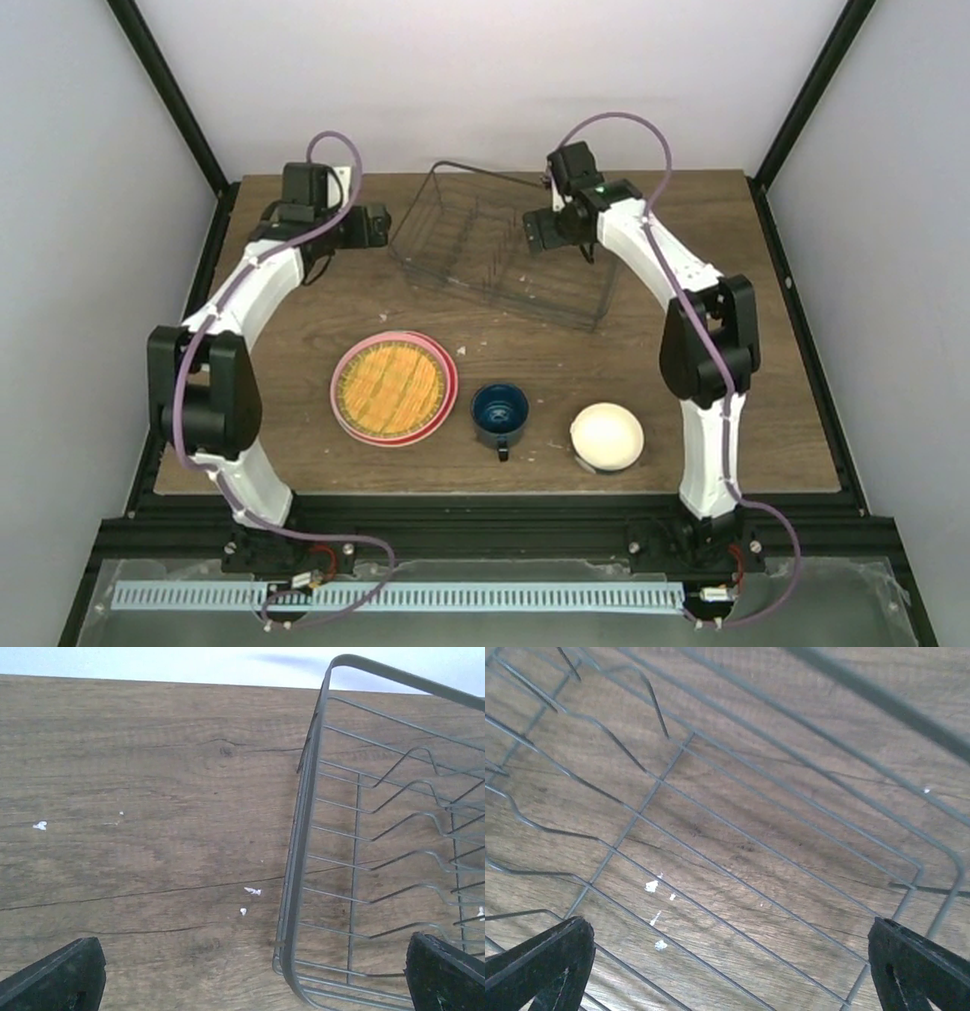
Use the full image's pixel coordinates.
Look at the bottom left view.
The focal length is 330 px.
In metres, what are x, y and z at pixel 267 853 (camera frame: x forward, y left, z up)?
(0.300, -0.023, -0.022)

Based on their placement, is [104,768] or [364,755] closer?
[104,768]

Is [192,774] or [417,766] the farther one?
[417,766]

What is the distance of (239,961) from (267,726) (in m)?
0.241

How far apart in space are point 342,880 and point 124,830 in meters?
0.201

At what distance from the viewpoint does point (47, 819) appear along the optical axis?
0.906 ft

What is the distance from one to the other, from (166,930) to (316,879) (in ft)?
0.455

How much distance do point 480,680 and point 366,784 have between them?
0.242 metres

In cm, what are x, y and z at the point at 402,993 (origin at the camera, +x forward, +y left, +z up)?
(27.0, -13.7, -14.1)

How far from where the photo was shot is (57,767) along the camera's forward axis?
11.67 inches

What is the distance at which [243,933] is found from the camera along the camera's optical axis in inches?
10.52

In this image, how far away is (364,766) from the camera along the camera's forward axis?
363mm

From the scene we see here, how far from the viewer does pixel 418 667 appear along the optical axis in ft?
1.271

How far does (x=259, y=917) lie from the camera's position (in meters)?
0.275

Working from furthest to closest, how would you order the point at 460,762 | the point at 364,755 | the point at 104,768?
1. the point at 460,762
2. the point at 364,755
3. the point at 104,768

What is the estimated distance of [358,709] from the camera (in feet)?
1.304

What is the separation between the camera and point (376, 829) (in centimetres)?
33.2

